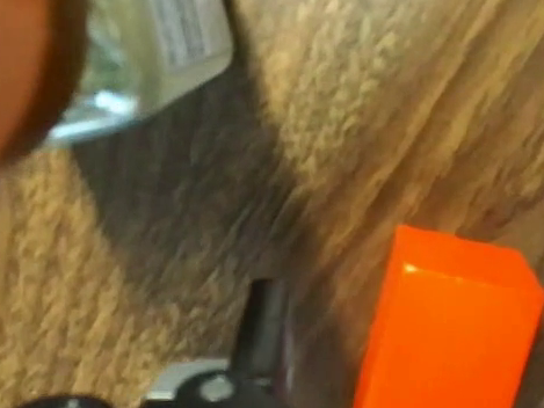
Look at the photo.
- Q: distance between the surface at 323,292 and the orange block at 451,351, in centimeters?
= 4.3
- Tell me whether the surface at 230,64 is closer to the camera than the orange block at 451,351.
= No
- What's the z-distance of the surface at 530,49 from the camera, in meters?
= 0.178
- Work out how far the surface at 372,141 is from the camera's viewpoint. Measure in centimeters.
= 18.6
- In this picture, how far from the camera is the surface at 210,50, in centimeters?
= 15.0
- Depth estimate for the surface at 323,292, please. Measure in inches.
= 7.7
